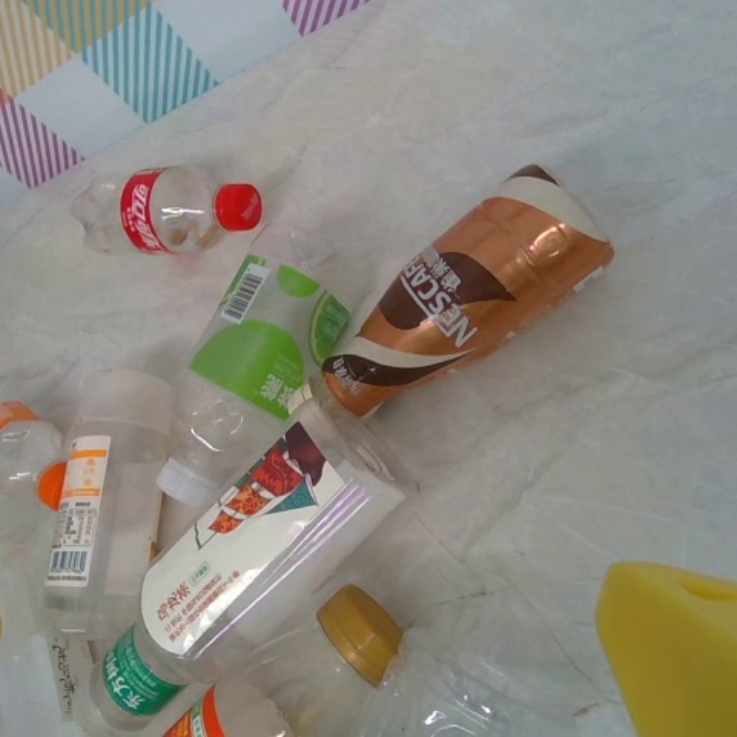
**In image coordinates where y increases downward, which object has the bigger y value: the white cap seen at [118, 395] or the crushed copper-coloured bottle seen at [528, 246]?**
the white cap

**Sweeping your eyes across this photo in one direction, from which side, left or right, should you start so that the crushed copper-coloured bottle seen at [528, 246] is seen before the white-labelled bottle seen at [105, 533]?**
right

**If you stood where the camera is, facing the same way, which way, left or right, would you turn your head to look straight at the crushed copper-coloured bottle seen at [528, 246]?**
right

